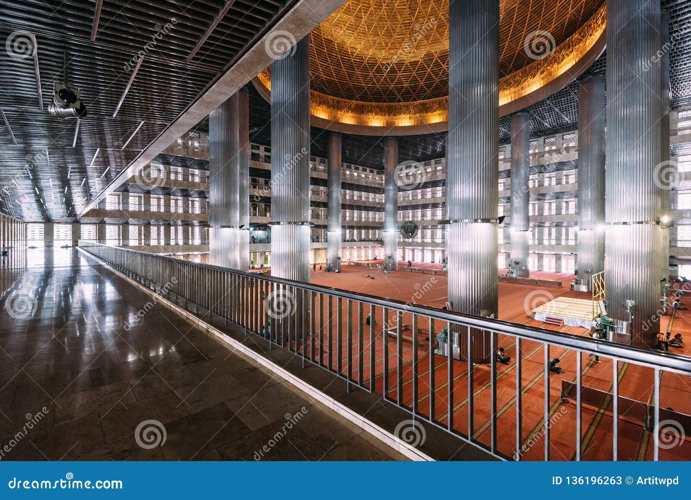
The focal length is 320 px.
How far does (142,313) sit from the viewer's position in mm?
6379

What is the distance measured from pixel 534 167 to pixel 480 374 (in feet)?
109

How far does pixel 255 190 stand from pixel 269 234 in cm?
601

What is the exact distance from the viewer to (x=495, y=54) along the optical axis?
28.8ft

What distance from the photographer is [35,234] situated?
42688 mm

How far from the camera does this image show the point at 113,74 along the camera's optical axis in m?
4.46

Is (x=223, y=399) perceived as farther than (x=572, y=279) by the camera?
No

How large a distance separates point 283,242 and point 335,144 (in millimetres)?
23760

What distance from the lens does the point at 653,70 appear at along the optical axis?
9.59 metres

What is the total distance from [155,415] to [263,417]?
0.93 meters

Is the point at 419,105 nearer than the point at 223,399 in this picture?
No

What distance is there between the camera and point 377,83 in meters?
27.9

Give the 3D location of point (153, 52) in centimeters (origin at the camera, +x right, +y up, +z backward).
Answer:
(-236, 242, -389)

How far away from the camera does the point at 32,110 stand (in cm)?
587

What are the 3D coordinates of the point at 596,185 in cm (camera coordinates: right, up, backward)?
(1487, 384, -1881)

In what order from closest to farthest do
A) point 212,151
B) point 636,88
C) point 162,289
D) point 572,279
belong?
point 162,289, point 636,88, point 212,151, point 572,279

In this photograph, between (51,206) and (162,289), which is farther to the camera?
(51,206)

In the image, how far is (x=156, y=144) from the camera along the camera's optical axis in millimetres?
8031

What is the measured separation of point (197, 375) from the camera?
11.6 feet

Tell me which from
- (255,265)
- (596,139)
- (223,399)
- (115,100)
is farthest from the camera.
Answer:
(255,265)

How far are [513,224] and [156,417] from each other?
2749 centimetres

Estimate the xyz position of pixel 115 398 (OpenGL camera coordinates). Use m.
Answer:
(-2.18, -1.40, -3.00)

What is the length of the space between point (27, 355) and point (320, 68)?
1037 inches
